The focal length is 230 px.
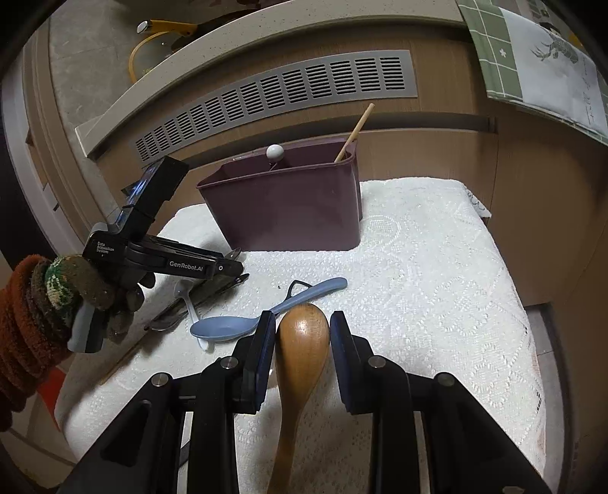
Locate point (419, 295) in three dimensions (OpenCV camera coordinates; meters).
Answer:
(0.106, 0.034, 0.192)

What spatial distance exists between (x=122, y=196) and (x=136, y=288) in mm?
532

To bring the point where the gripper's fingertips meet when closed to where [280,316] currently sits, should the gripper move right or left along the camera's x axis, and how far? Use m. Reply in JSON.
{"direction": "left", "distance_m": 0.021}

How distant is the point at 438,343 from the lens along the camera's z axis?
0.503 ft

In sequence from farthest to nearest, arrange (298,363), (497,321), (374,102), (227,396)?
(374,102) > (497,321) > (298,363) > (227,396)

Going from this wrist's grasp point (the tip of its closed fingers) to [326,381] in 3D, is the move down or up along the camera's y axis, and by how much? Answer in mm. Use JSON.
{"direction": "down", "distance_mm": 57}

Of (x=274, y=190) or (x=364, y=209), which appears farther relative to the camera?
(x=364, y=209)

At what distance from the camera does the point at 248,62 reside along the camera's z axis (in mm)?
267

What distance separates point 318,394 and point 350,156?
20.7 cm

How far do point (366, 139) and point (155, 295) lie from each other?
39.7cm

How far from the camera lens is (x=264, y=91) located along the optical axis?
0.985 ft

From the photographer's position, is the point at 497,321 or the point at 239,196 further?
the point at 239,196

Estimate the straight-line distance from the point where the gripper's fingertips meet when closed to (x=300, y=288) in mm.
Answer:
107

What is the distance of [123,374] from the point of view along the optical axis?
7.51 inches

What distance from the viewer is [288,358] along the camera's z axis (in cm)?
10.7

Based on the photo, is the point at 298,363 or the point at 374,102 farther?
the point at 374,102

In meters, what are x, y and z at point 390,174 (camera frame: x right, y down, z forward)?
(0.148, -0.139, 0.356)

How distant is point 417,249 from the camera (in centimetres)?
23.2

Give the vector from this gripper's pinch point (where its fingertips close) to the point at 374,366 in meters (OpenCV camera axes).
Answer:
(0.024, 0.002, -0.056)

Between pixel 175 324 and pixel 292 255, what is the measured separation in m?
0.16

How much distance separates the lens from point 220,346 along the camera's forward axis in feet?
0.67

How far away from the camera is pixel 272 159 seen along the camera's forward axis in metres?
0.26

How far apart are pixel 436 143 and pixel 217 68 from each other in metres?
0.38

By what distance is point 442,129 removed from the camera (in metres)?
0.28

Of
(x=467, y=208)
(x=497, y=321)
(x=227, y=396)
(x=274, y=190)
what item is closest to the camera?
(x=227, y=396)

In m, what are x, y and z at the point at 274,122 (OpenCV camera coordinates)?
(-0.045, -0.220, 0.335)

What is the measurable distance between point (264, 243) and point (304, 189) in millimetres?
96
